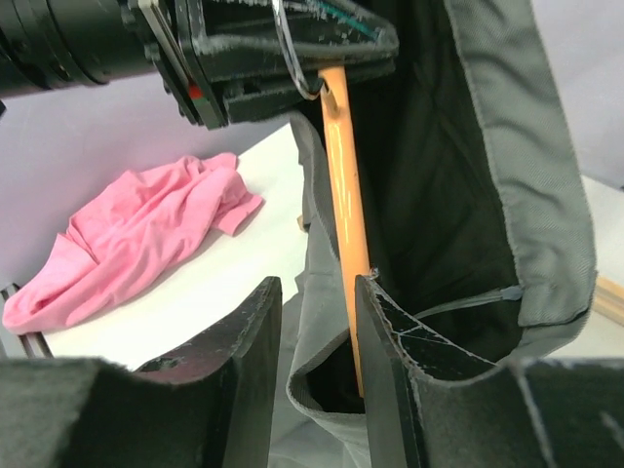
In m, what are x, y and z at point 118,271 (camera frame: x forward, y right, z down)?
(0.590, -0.269, 0.052)

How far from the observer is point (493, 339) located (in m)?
0.228

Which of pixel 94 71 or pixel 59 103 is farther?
pixel 59 103

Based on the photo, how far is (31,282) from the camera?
0.618 metres

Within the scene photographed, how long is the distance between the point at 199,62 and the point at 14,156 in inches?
21.41

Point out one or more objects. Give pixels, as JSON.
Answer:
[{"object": "single orange hanger", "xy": [345, 195]}]

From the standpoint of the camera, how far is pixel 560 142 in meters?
0.189

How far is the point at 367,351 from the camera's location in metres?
0.113

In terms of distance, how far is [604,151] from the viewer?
58.2 cm

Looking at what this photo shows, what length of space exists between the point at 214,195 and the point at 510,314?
0.486 m

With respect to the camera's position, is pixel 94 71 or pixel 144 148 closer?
pixel 94 71

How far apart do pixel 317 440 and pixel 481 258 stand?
0.269 metres

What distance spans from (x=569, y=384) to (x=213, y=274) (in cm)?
58.9

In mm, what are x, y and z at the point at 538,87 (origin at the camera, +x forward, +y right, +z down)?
(187, 102, -66)

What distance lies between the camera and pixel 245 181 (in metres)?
0.712

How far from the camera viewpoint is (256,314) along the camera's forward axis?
4.12 inches

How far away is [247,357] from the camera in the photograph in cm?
8.2

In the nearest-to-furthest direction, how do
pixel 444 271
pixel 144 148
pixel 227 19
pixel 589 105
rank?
1. pixel 227 19
2. pixel 444 271
3. pixel 589 105
4. pixel 144 148
